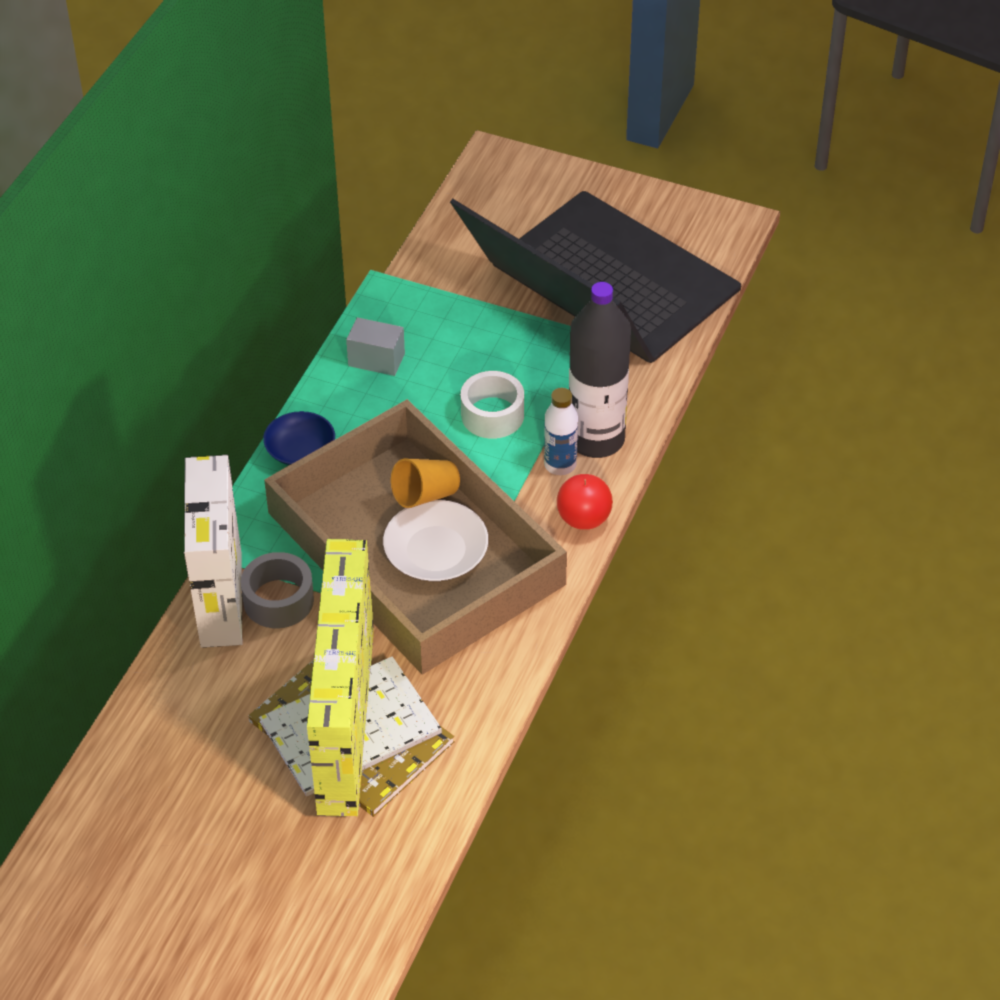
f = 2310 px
Question: How far away does the block at <375, 346> sit from the point where this was shot (m)?
Answer: The z-distance from the camera to the block at <375, 346> is 3.57m.

Question: Depth reading at the box at <341, 678> (m)?
Answer: The camera sees the box at <341, 678> at a depth of 2.95m.

Question: Has point <173, 605> got more than 7.6m of space between it and the camera? Write 1 for yes and 0 for no.
Answer: 0

Question: Quick one: depth of the bowl at <297, 436> (m)?
Answer: The z-distance from the camera to the bowl at <297, 436> is 3.52m.

Question: How far from the camera would you say the laptop at <613, 256> is (m)?
Answer: From the lens, the laptop at <613, 256> is about 3.77m away.

Question: Say which is more distant from the camera: point <375, 852> or point <688, 398>.
Answer: Measured from the camera, the farther of point <375, 852> and point <688, 398> is point <688, 398>.

